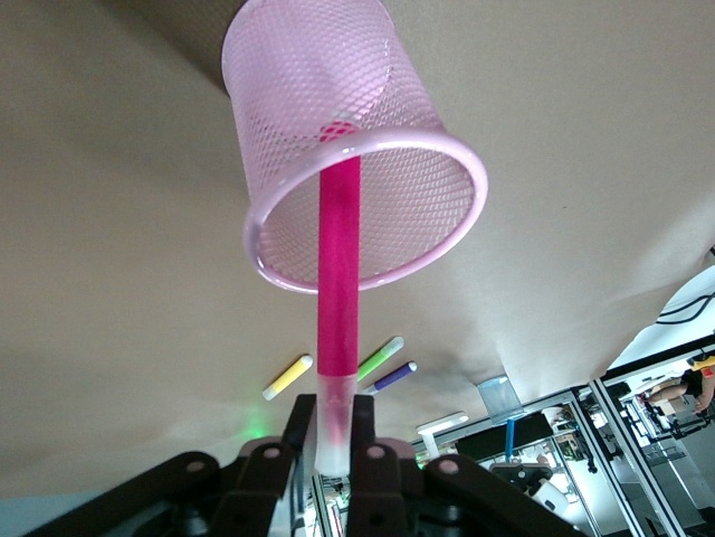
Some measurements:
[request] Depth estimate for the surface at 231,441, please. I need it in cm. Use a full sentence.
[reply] The depth of the surface at 231,441 is 82.6 centimetres.
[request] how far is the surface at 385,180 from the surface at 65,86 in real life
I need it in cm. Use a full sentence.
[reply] A string stretched from the surface at 65,86 to the surface at 385,180 would measure 14.0 centimetres.
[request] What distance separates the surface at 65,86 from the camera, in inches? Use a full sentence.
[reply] Measured from the camera, the surface at 65,86 is 6.9 inches away.
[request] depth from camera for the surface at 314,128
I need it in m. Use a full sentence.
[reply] The estimated depth of the surface at 314,128 from the camera is 0.128 metres.
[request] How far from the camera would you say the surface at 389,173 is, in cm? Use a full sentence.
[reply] Relative to the camera, the surface at 389,173 sits at a depth of 20.3 centimetres.
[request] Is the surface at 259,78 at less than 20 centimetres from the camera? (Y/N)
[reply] Y.
